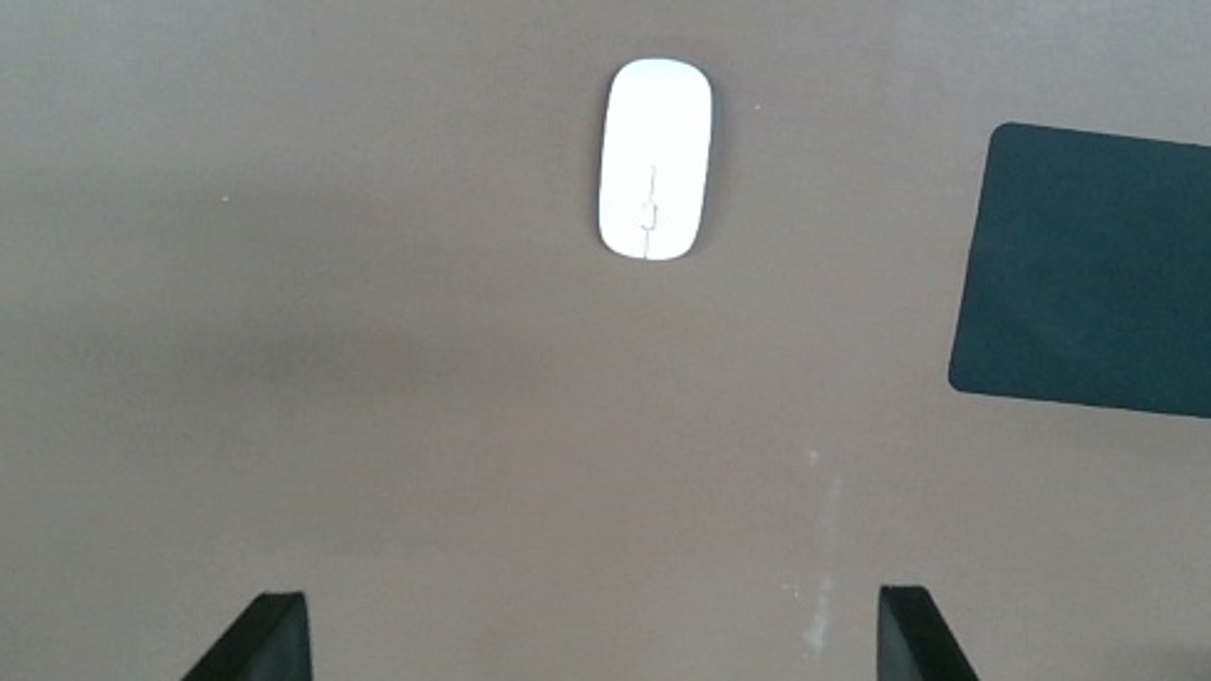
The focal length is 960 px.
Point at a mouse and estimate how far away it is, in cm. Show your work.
Position in the image: (659, 97)
Opposite edges: (646, 259), (664, 57)
Apparent size = sqrt((664 - 646)^2 + (259 - 57)^2) = 203 px
True size ≈ 11.4 cm
Distance from the camera = focal length * true size / apparent size = 960 * 11.4 / 203 = 53.9 cm
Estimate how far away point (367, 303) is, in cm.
56.6
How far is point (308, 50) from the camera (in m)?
0.535
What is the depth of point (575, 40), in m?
0.536
